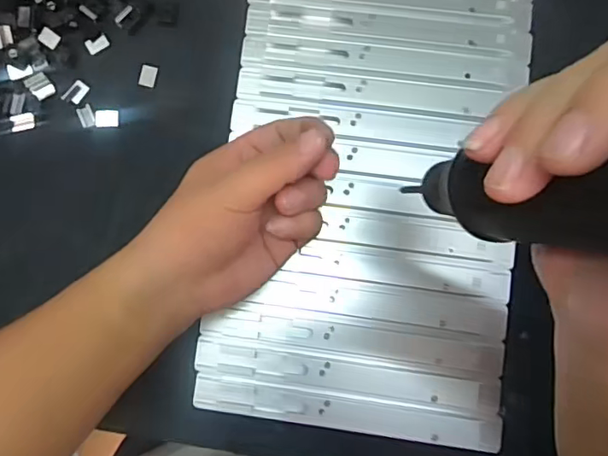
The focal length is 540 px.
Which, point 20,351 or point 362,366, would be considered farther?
point 362,366

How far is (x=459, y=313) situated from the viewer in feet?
1.29

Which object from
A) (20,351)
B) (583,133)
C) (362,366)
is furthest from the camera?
(362,366)

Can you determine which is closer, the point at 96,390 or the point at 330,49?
the point at 96,390

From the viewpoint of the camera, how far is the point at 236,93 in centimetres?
41.4

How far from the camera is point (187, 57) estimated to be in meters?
0.42

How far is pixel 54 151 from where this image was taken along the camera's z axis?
404mm

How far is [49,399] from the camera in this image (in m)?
0.33

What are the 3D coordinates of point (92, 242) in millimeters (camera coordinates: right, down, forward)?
(-164, 11, 405)

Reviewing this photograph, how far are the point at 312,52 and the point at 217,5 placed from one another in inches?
3.37

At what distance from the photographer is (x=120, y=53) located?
0.41 metres

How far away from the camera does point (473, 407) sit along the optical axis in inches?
15.52

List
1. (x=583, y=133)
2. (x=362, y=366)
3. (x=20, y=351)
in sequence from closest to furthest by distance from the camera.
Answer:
(x=583, y=133) < (x=20, y=351) < (x=362, y=366)

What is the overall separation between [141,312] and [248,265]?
0.07 metres

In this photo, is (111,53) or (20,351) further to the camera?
(111,53)

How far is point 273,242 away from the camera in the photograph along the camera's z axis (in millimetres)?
341

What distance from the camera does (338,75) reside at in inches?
16.16

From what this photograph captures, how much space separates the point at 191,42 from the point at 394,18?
156 millimetres

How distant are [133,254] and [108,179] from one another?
0.404ft

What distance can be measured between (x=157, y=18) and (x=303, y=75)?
0.407 ft

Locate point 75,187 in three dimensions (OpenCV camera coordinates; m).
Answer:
(-0.178, -0.032, 0.405)

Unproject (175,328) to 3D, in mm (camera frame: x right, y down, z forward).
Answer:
(-81, 62, 334)

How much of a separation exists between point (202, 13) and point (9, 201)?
0.694ft
